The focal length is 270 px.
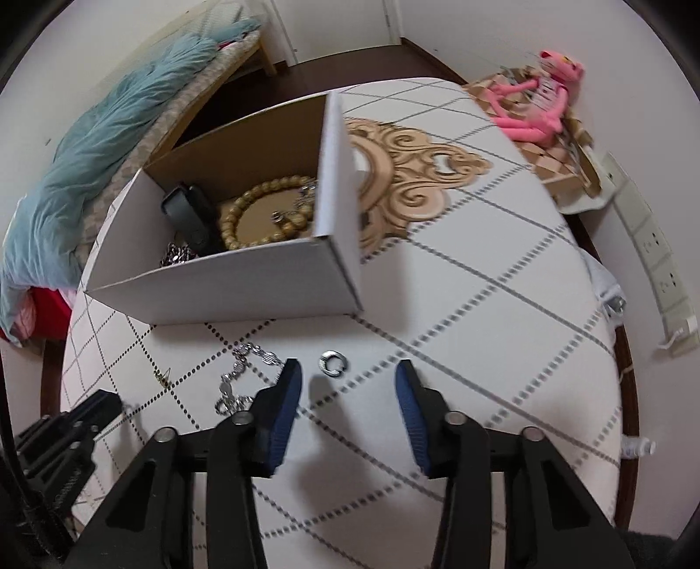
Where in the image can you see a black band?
[192, 219]

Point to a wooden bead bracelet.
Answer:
(263, 210)

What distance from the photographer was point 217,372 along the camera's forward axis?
0.496 feet

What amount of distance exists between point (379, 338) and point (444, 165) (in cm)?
14.1

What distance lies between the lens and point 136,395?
158mm

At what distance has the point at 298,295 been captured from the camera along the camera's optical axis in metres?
0.124

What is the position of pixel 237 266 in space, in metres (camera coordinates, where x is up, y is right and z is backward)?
(0.012, -0.042, -0.097)

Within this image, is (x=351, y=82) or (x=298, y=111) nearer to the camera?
(x=298, y=111)

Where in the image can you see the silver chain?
(226, 388)

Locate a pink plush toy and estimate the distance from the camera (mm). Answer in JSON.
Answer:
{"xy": [537, 105], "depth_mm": 388}

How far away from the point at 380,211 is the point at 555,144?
0.661 m

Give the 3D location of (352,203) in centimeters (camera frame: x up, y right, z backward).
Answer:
(5.2, 0.3, -14.2)

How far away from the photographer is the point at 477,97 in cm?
52.8

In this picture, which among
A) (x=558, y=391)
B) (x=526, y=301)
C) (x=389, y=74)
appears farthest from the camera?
(x=389, y=74)

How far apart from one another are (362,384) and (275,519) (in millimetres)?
95

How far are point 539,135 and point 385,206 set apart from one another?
60.4 cm

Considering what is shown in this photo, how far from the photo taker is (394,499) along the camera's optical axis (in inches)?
4.09

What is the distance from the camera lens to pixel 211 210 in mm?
198

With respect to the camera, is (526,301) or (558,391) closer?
(558,391)

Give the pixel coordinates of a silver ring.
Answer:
(330,363)

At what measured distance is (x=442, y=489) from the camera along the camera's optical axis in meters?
0.101

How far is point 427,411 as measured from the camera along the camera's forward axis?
0.078 meters
